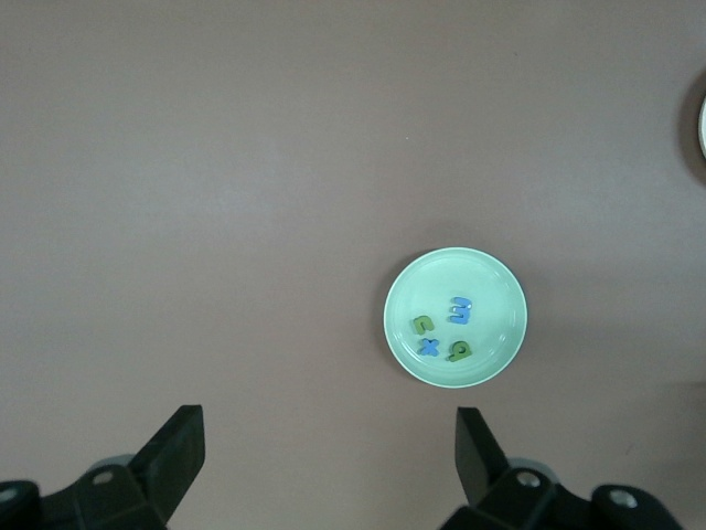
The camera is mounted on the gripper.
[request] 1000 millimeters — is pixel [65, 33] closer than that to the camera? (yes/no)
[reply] yes
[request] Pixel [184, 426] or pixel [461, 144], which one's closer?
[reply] pixel [184, 426]
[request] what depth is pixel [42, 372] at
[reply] 637 millimeters
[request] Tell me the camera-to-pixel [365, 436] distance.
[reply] 643 millimeters
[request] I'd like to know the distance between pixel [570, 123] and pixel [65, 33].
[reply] 715 millimeters
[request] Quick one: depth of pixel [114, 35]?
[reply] 589 millimeters
